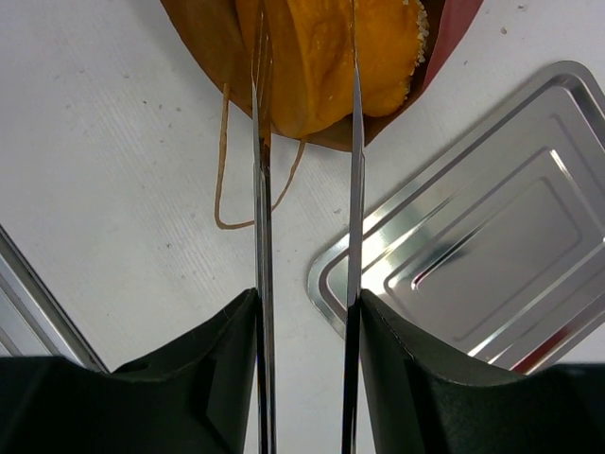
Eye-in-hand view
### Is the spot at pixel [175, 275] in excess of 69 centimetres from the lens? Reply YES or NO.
NO.

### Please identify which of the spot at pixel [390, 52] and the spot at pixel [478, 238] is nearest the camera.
The spot at pixel [390, 52].

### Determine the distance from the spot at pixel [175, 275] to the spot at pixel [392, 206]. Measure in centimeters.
21.7 centimetres.

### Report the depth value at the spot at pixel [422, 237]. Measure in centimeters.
36.9 centimetres.

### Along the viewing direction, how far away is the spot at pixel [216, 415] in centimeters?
7.8 centimetres.

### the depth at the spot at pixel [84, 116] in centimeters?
31.9 centimetres.

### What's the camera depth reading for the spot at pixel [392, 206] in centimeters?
35.9 centimetres.

